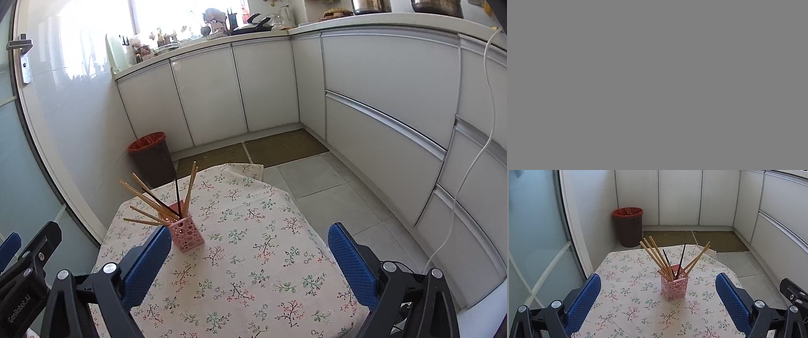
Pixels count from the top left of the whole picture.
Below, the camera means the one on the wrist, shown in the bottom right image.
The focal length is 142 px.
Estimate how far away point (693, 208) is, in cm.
133.5
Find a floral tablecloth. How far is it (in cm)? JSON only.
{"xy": [636, 333], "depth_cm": 33.6}
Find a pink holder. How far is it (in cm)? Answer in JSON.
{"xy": [674, 284], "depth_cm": 41.6}
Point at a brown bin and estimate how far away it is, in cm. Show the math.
Position in the image: (629, 226)
Edge pixels: (614, 227), (642, 227)
Size in pixels = 642 − 614 = 28 px
Real size ≈ 23.6 cm
Distance = focal length × real size / size in pixels = 142 × 23.6 / 28 = 119.7 cm
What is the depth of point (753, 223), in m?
1.014
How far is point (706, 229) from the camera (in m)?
1.452
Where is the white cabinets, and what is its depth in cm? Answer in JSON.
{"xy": [679, 191], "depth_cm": 125.7}
